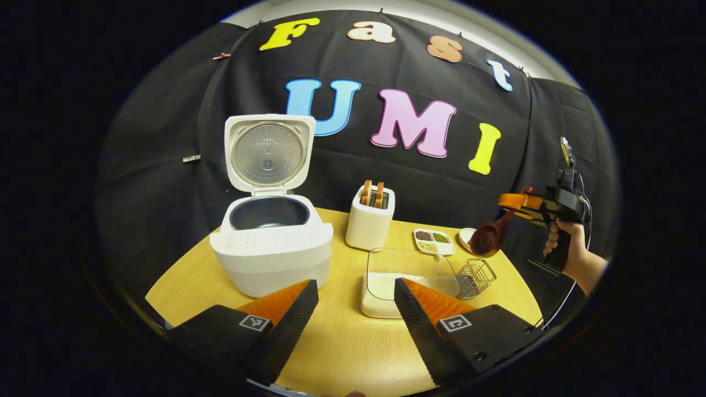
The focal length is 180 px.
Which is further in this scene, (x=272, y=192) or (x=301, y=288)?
(x=272, y=192)

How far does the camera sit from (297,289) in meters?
0.125

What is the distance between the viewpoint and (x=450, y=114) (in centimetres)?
59.3

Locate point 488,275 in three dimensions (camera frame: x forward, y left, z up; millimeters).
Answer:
(373, -413, -253)

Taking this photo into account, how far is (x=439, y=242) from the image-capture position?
0.586 metres

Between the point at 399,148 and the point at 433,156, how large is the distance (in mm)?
162

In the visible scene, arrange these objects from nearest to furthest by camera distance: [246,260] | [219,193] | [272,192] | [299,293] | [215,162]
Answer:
[299,293] → [246,260] → [272,192] → [215,162] → [219,193]

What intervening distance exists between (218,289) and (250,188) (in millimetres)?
335

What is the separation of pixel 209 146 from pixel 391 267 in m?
1.036

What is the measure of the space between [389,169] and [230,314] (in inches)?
29.66

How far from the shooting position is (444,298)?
98 mm

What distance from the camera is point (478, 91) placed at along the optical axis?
47.2cm

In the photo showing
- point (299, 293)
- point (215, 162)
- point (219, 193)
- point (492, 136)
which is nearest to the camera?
point (299, 293)

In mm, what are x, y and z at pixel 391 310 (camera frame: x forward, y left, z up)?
(277, -75, -239)

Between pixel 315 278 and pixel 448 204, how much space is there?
734 millimetres

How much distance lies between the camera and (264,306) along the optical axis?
0.293 feet

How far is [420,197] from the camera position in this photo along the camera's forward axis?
778 millimetres

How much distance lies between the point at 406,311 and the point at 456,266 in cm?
49.0

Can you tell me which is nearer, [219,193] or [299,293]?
[299,293]

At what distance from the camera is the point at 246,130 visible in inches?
13.82

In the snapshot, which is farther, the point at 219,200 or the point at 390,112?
the point at 219,200

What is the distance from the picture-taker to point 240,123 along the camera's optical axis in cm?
32.9

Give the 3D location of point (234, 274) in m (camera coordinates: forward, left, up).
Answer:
(0.230, 0.205, -0.141)
